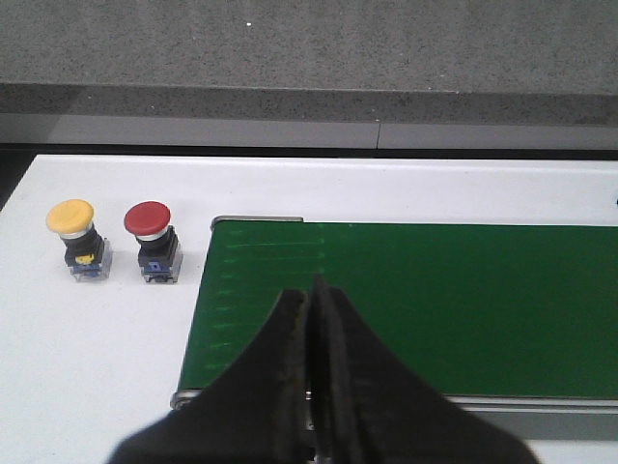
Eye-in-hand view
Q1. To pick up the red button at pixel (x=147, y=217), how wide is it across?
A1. 37 mm.

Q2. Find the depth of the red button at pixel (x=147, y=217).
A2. 404 mm.

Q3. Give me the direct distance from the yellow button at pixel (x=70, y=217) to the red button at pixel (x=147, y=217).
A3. 65 mm.

